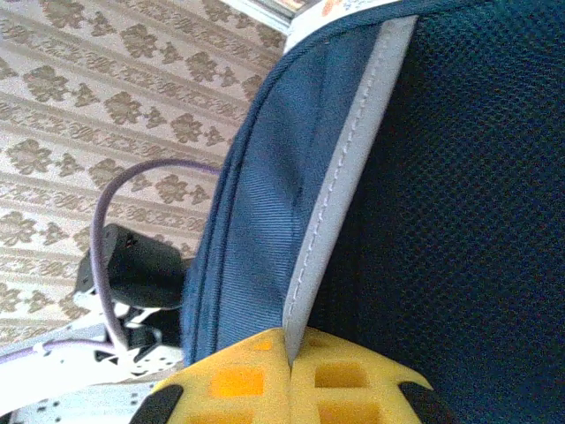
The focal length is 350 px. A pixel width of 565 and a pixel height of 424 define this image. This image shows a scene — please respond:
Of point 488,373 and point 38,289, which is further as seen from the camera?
point 38,289

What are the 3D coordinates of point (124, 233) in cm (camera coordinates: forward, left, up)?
(25.5, 11.9, -1.6)

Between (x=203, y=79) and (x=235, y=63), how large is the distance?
0.09 metres

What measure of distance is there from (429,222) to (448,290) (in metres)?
0.02

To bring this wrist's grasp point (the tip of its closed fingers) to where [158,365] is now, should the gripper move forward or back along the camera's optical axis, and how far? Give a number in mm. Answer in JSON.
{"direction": "forward", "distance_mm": 222}

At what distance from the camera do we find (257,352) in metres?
0.07

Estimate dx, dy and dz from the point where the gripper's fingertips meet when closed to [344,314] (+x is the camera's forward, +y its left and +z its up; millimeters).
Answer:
(4, -16, 7)

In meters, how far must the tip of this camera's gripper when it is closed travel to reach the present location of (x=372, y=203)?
0.04

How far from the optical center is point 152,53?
28.39 inches

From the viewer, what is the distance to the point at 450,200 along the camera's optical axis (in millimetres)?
87

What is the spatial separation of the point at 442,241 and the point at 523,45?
5.3 cm

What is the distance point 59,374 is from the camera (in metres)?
0.32

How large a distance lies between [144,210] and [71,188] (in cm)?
14.6

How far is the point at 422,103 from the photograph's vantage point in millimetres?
92

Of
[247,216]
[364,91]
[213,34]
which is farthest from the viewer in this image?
[213,34]

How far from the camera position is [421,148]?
9.1 centimetres

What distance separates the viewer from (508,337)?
82 mm

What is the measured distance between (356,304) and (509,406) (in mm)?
43

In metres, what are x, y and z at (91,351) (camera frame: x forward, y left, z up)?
(0.316, 0.179, -0.129)

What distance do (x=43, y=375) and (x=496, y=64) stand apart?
0.40m

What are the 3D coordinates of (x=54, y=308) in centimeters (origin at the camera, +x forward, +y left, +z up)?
(71.0, 48.1, -20.2)

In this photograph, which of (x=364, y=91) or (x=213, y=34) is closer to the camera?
(x=364, y=91)

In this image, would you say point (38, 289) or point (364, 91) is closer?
point (364, 91)

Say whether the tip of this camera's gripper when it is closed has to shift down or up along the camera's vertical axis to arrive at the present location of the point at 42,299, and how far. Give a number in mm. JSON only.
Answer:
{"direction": "down", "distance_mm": 143}

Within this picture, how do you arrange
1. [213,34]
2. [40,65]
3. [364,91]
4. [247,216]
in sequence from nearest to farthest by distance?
[364,91] < [247,216] < [40,65] < [213,34]

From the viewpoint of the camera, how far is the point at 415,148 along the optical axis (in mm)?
92

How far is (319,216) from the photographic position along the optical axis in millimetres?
81
